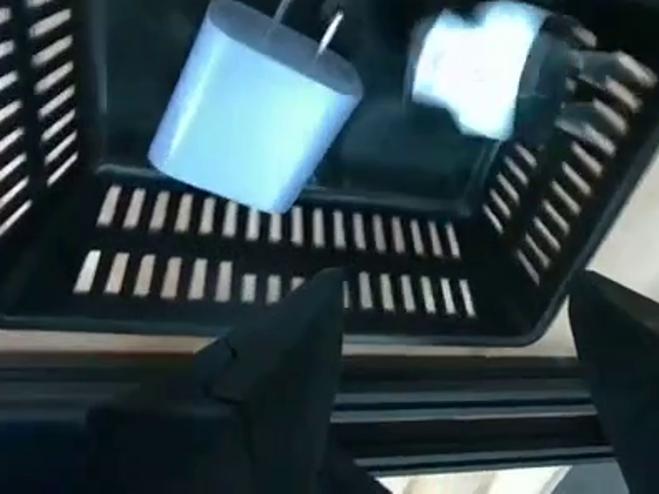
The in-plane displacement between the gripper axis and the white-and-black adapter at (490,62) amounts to 1.0 centimetres to the right and 4.1 centimetres up.
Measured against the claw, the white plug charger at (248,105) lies left.
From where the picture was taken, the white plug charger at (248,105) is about 13.4 centimetres away.
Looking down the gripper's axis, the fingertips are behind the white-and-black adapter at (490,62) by 4.3 centimetres.
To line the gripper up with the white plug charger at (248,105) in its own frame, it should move 5.0 centimetres to the left and 3.2 centimetres up.
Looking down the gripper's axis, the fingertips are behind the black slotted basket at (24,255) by 2.2 centimetres.
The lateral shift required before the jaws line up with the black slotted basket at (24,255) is 10.6 centimetres to the left.
